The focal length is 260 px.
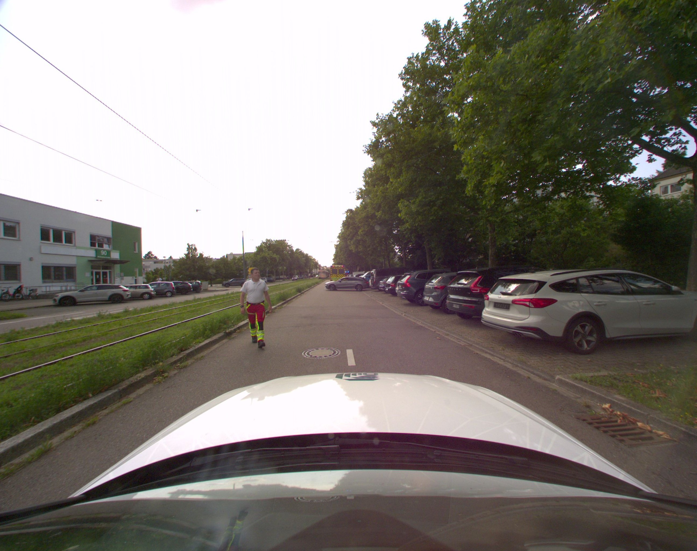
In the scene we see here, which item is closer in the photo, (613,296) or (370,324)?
(613,296)

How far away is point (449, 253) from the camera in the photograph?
104ft

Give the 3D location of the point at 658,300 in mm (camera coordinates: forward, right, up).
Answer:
(4879, 5699, -483)

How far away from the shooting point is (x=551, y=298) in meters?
4.75

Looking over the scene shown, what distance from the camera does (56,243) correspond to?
89.5 feet

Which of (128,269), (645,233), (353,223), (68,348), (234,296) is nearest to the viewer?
(68,348)

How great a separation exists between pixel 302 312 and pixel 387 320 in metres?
3.93

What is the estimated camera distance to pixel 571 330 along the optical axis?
15.0ft

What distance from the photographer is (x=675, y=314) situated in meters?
4.90

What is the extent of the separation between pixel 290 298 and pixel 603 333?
14398mm

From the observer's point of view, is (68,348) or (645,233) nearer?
(68,348)

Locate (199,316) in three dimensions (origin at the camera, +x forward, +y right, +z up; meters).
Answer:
(9.97, -5.89, -1.61)

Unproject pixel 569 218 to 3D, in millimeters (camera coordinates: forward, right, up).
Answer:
(14101, 11692, 2967)

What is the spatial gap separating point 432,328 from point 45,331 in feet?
38.5

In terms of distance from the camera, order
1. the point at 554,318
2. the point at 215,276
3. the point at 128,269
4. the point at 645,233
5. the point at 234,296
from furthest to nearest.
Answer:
the point at 215,276 > the point at 128,269 > the point at 234,296 > the point at 645,233 > the point at 554,318

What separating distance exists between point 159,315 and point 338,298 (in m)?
9.57

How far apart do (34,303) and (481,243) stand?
131 feet

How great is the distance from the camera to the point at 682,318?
4.94 meters

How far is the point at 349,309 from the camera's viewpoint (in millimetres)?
11881

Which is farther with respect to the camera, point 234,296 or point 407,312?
point 234,296

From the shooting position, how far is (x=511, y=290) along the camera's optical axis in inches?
205

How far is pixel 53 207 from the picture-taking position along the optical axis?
2690 cm

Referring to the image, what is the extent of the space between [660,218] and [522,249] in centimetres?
2464
